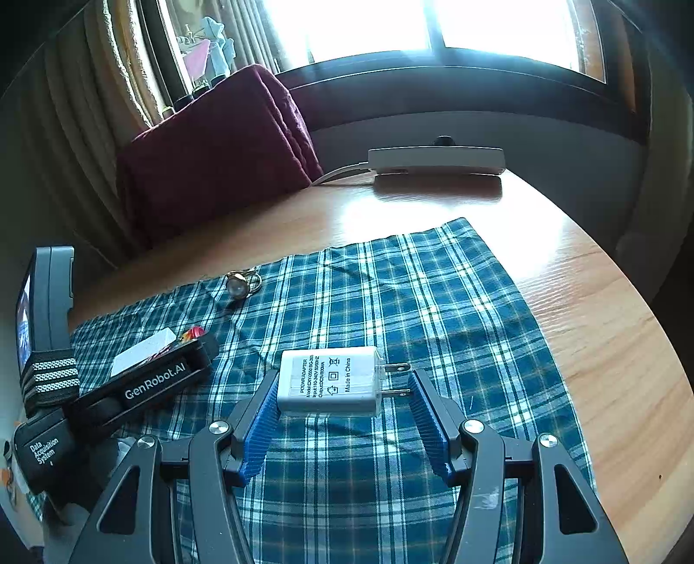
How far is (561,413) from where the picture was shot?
10.4cm

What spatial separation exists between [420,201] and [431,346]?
19.5 cm

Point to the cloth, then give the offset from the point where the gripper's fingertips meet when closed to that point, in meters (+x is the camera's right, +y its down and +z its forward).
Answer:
(433,303), offset (0.057, -0.038, 0.050)

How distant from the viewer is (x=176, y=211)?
43.7cm

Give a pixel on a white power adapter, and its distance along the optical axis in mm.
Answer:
[331, 382], 107 mm

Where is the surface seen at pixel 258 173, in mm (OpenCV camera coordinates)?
(-148, -217, 383)

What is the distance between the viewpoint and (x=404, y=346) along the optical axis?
0.16m

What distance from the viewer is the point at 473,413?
0.12 metres

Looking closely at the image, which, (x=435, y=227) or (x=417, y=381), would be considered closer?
(x=417, y=381)

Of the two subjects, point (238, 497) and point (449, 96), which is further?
point (449, 96)

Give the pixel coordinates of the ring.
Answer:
[239,282]

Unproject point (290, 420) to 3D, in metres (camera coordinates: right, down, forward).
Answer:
(-0.035, 0.069, 0.147)

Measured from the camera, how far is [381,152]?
31.6cm

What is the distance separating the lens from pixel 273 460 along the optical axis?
0.434 feet

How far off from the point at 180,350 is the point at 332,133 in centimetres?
52.5

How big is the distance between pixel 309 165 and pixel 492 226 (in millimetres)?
310

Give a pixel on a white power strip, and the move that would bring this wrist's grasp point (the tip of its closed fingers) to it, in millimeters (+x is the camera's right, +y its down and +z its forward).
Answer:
(433,159), offset (108, -225, 166)

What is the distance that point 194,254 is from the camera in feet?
1.10

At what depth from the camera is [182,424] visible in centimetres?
15.6

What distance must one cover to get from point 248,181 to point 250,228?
0.391 ft

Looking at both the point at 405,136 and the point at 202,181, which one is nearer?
the point at 202,181
